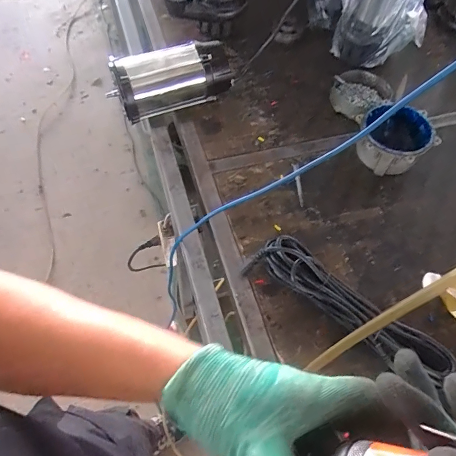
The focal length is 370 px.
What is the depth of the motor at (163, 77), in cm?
85.8
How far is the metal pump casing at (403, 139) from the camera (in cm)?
82.5
